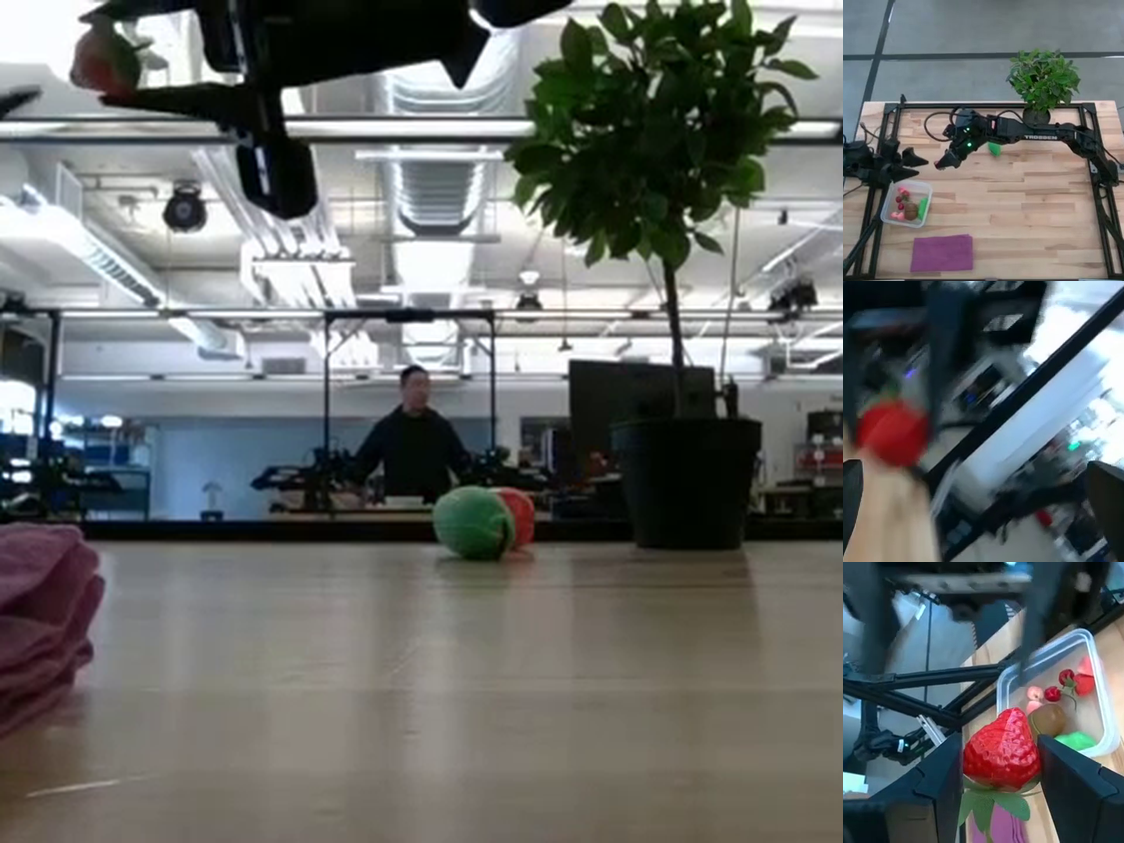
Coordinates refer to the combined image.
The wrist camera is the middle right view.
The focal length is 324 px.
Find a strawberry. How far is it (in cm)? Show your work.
Pixel: (892, 430)
Edge pixels: (864, 412), (923, 451)
Apparent size = sqrt((923 - 864)^2 + (451 - 412)^2) = 71 px
True size: about 2.8 cm
Depth = focal length * true size / apparent size = 324 * 2.8 / 71 = 12.8 cm
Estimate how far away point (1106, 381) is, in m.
3.580
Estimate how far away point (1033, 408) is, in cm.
364.3
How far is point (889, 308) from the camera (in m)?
0.167
